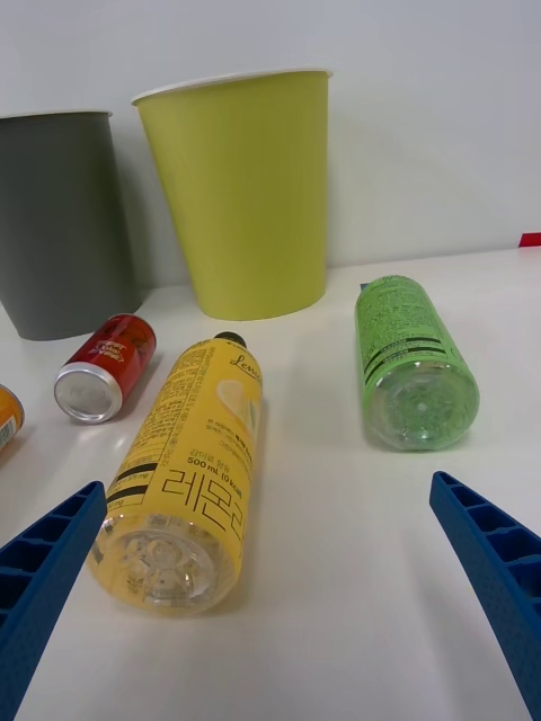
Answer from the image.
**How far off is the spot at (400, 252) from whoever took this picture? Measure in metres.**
I'd estimate 0.62 metres.

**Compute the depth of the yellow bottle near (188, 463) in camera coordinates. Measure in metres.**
Roughly 0.19 metres.

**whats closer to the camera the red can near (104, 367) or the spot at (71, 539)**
The spot at (71, 539) is nearer the lens.

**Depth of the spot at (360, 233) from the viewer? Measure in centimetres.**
Roughly 61 centimetres.

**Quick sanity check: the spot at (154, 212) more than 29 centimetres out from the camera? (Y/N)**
Y

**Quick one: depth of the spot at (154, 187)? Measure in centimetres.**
Approximately 58 centimetres.

